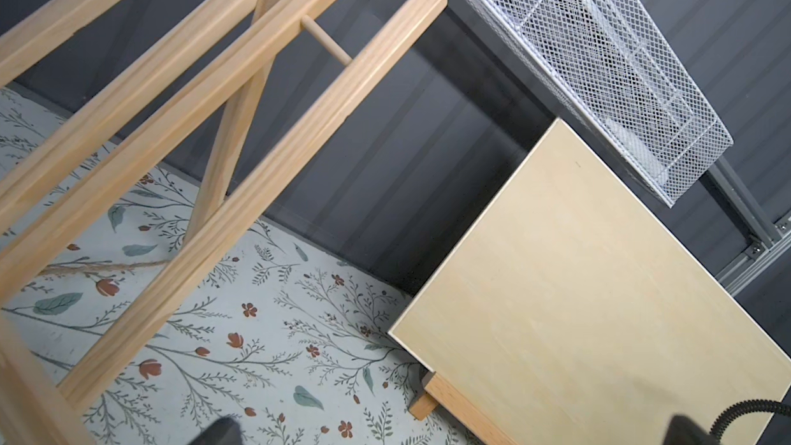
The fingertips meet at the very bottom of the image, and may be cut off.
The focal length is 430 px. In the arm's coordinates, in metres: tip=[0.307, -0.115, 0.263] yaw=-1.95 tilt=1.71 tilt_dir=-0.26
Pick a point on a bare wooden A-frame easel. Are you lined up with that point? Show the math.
Bare wooden A-frame easel: at (116, 91)
Going straight down, the gripper lands: below the picture
Error right in the picture ~ -0.175 m
Error up in the picture ~ 0.155 m
Picture right, in the arm's axes = (cos(yaw), sin(yaw)) = (cos(-1.95), sin(-1.95)) = (-0.370, -0.929)
Picture up, in the arm's axes = (-sin(yaw), cos(yaw)) = (0.929, -0.370)
Move = error right * picture right + error up * picture up = -0.175 * (-0.370, -0.929) + 0.155 * (0.929, -0.370) = (0.209, 0.105) m
New position = tip + move = (0.307, -0.115) + (0.209, 0.105) = (0.516, -0.010) m
Length of the move = sqrt(0.209**2 + 0.105**2) = 0.234 m
Lined up (within 0.02 m)? 0.234 >= 0.02, so no
